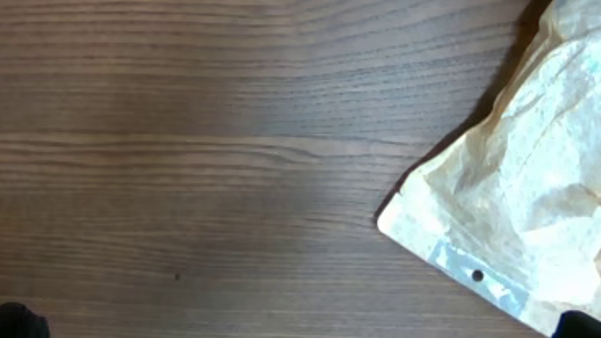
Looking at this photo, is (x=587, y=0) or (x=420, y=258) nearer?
(x=587, y=0)

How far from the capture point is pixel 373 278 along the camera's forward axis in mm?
371

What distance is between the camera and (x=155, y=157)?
1.176 ft

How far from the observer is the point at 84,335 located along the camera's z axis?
0.366 meters

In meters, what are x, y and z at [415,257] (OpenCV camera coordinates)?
(0.079, 0.061, 0.371)

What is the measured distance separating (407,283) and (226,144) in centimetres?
15.7

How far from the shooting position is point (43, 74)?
351 mm

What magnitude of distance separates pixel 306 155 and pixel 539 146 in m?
0.148

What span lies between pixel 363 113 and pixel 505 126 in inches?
3.58

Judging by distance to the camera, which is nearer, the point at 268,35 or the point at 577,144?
the point at 577,144

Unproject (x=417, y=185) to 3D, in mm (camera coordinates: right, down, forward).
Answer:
(78, 11, 357)

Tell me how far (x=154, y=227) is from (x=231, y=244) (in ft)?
0.175

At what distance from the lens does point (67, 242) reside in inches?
14.19

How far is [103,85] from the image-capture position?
0.353 meters

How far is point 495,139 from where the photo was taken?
0.337 m

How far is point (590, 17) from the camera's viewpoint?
31.6 cm

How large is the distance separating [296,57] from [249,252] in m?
0.136

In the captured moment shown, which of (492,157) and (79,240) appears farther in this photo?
(79,240)

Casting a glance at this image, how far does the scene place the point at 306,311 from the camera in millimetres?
371

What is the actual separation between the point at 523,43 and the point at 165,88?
24.7 centimetres

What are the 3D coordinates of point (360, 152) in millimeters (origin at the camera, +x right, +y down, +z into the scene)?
(41, -11, 364)
